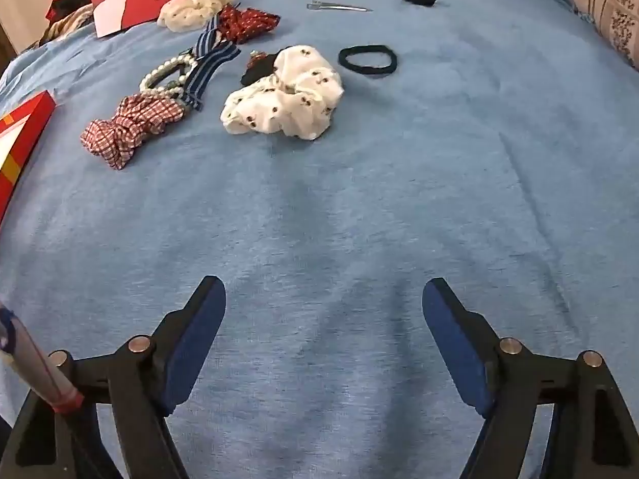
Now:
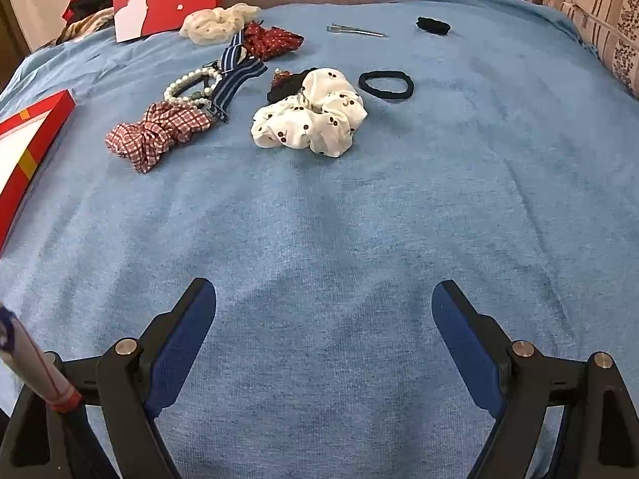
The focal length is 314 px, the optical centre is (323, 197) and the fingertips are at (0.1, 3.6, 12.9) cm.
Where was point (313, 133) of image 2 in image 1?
[283, 116]
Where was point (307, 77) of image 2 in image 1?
[278, 56]
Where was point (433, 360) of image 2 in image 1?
[419, 362]
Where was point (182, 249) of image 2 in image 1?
[153, 247]
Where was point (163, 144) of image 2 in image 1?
[135, 139]
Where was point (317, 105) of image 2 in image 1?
[291, 85]
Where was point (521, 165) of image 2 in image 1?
[517, 141]
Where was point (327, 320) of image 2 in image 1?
[300, 320]
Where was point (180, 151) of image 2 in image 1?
[154, 143]
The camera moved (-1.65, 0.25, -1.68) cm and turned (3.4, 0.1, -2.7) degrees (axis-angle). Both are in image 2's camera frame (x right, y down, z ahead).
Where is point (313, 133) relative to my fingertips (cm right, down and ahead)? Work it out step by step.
Same point in image 1: (283, 116)
Lens distortion: small
Corrected for the turn = (283, 116) rotated by (-3.4, -0.1, 2.7) degrees = (286, 134)
Shift in x = 286 - 313 = -27 px
Pixels from centre = 286 - 323 = -37 px
Depth = (focal length * move right - pixels from centre * move ahead) / shift = (314 * (-1.65) - (-37) * (-1.68)) / (-27) = (-518.1 - 62.16) / (-27) = -580.26 / (-27) = 21.5 cm
Right of the camera = (x - centre x) * depth / focal length = (313 - 323) * 21.5 / 314 = -0.7 cm
Down from the camera = (y - centre y) * depth / focal length = (133 - 197) * 21.5 / 314 = -4.4 cm
Offset = (right, down, depth) - fingertips = (-0.7, -4.4, 21.5) - (0.1, 3.6, 12.9) = (-0.8, -8.0, 8.6) cm
Would closing now pinch that exact spot? no
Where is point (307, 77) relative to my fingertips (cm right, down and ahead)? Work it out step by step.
Same point in image 1: (278, 56)
Lens distortion: too large to triangulate
Depth by eye: about 24.9 cm
Right of the camera: about -1.4 cm
Down from the camera: about -10.0 cm
Offset = (right, down, depth) - fingertips = (-1.4, -10.0, 24.9) - (0.1, 3.6, 12.9) = (-1.5, -13.6, 12.0) cm
Would closing now pinch that exact spot? no
